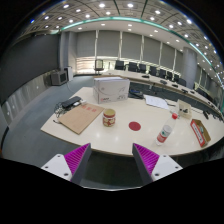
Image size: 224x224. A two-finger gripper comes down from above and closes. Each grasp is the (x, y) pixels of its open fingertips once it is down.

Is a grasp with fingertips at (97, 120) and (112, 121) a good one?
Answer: No

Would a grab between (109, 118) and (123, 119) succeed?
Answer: No

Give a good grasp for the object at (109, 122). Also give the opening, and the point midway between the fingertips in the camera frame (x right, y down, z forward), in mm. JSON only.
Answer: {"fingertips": [[102, 115], [116, 116]], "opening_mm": 90, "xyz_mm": [-22, 31, 574]}

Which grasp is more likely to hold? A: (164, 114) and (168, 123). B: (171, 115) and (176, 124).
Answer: B

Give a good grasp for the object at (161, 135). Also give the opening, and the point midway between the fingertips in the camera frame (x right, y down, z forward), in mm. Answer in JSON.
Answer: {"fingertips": [[168, 117], [176, 122]], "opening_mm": 59, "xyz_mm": [315, 43, 376]}

